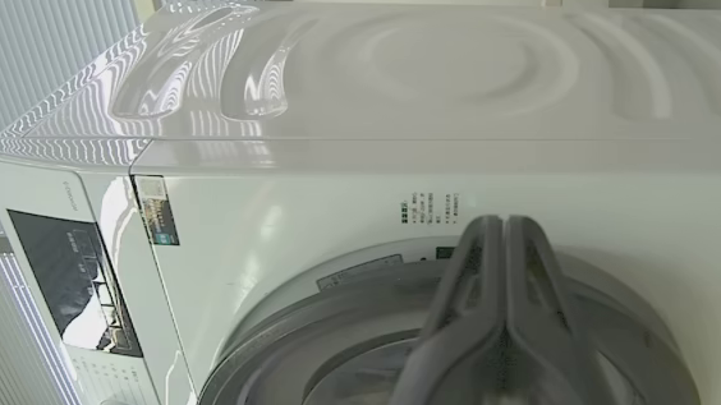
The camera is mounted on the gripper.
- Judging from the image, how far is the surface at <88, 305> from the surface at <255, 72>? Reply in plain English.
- A string stretched from the surface at <88, 305> to the surface at <255, 72> would measure 9.4 in.
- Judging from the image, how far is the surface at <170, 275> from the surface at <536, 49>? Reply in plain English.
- A string stretched from the surface at <170, 275> to the surface at <536, 49> would measure 15.3 in.
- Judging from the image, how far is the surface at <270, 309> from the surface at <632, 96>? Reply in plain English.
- A string stretched from the surface at <270, 309> to the surface at <632, 96> would measure 14.2 in.
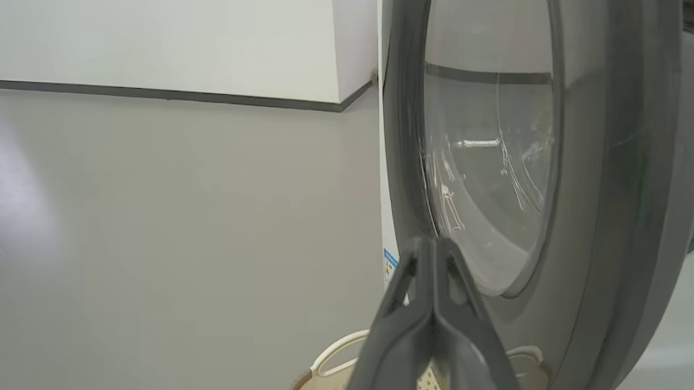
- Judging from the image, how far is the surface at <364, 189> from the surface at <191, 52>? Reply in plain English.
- A string stretched from the surface at <364, 189> to the surface at <191, 52> would measure 38.5 in.
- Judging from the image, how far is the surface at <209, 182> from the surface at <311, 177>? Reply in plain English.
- A string stretched from the surface at <209, 182> to the surface at <311, 177> would measure 10.4 in.
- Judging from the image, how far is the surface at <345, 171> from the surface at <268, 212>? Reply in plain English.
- A string stretched from the surface at <345, 171> to the surface at <268, 212> would measure 11.3 in.
